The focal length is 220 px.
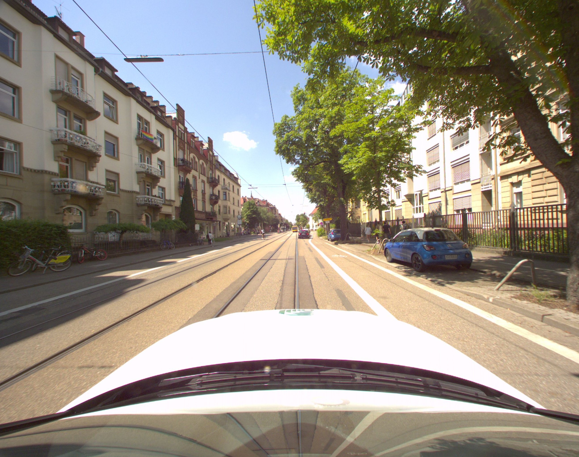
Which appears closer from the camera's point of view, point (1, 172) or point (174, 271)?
point (174, 271)

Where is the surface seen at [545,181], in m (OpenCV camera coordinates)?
(14.71, -2.67, 12.65)

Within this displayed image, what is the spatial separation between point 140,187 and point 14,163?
10.1 meters

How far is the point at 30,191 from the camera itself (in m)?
14.1

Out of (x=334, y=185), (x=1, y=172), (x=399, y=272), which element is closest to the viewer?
(x=399, y=272)

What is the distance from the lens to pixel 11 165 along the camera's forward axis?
13.7 meters

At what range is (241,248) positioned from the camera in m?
18.4

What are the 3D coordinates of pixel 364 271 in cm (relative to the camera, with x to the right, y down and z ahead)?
(246, 152, 747)

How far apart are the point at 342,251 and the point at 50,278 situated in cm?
1398

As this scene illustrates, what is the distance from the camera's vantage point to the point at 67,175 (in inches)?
658

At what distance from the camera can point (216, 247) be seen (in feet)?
71.0

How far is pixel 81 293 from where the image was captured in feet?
19.1

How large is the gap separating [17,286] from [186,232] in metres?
17.2

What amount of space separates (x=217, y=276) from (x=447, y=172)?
2322 centimetres

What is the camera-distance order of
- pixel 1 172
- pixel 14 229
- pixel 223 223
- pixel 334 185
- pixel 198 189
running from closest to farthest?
pixel 14 229
pixel 1 172
pixel 334 185
pixel 198 189
pixel 223 223

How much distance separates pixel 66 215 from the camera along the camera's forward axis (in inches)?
723

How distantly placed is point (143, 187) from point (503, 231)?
99.0ft

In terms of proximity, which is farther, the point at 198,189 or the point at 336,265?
the point at 198,189

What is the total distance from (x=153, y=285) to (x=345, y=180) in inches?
835

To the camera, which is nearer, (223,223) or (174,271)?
(174,271)

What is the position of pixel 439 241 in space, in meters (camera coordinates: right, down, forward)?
(4.84, 0.46, 7.19)

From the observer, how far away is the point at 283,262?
9933 mm

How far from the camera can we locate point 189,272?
26.9 feet
